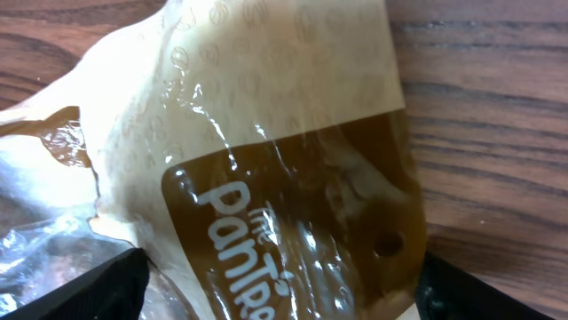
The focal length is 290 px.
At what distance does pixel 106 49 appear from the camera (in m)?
0.09

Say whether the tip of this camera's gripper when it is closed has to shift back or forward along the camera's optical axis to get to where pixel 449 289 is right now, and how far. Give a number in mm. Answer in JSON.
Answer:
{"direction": "back", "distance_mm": 21}

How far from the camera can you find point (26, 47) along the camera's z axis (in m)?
0.11

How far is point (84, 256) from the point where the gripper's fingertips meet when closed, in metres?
0.08

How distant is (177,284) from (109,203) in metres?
0.04

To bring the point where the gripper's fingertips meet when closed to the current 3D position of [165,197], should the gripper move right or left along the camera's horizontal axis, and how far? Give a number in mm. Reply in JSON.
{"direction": "left", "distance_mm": 33}

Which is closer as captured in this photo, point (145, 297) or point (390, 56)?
point (390, 56)

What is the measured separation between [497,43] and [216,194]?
8.2cm

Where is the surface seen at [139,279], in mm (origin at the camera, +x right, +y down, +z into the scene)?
(-45, 38, 90)

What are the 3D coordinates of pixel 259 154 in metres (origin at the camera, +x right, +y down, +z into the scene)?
(-0.006, -0.001, 0.076)

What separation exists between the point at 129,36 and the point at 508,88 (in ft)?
0.36

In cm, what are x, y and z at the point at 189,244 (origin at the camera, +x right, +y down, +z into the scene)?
(-2.7, 2.6, 8.5)

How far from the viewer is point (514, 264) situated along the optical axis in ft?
0.29

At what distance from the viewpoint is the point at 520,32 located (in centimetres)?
6.9

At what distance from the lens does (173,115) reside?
78 mm

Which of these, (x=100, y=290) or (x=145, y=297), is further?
(x=145, y=297)

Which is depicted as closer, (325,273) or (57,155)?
(325,273)

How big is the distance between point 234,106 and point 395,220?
5.6 centimetres

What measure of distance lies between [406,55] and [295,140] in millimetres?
38

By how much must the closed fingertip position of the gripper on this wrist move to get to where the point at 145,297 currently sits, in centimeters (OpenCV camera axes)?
(-4.8, 1.5, 0.7)

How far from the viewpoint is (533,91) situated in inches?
2.85

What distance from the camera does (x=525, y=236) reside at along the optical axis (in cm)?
8.5

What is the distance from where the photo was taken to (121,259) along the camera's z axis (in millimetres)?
82

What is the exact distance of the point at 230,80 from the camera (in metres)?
0.07
